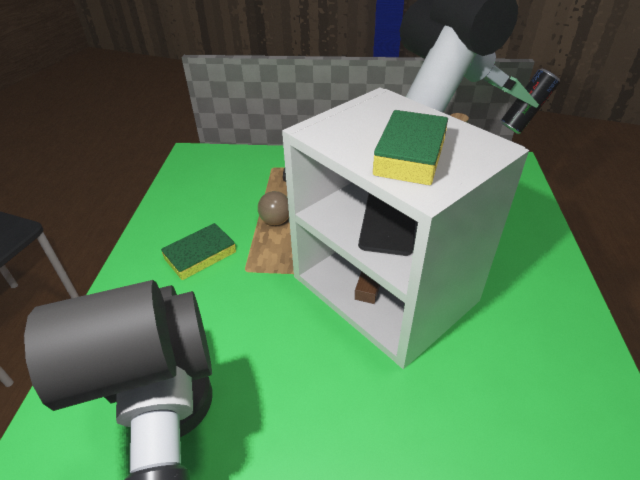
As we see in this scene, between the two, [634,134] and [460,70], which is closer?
[460,70]

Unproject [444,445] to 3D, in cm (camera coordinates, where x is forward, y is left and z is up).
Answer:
(59.8, -16.0, -26.4)

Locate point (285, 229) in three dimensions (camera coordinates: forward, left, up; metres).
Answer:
(0.915, 0.068, 0.021)

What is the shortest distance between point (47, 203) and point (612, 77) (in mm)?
3466

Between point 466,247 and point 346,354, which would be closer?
point 466,247

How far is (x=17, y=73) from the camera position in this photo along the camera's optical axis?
372.0 cm

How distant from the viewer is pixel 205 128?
135.0cm

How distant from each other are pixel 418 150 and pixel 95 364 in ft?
1.253

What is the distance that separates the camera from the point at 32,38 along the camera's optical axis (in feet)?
12.372

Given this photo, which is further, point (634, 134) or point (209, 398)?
point (634, 134)

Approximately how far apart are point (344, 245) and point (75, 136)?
3.015 meters

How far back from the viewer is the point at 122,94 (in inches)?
139.42

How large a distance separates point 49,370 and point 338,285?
1.616 ft

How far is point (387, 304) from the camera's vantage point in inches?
29.61

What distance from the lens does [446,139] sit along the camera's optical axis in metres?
0.604

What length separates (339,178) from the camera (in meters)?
0.742

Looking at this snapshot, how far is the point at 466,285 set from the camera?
2.242ft
